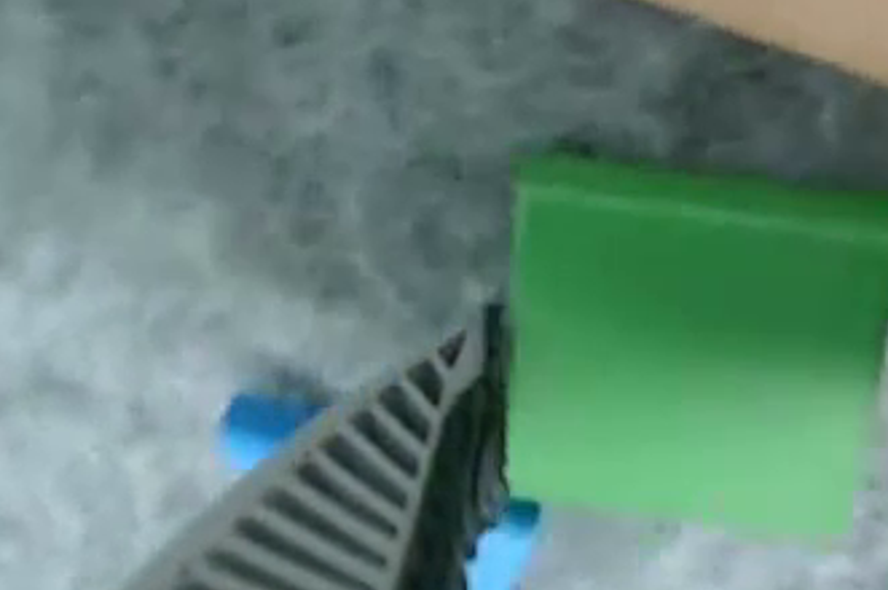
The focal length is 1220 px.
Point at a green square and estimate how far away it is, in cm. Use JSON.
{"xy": [709, 347], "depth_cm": 11.0}
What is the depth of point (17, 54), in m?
0.114
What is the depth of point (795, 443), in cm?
11.3
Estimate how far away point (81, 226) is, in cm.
12.1
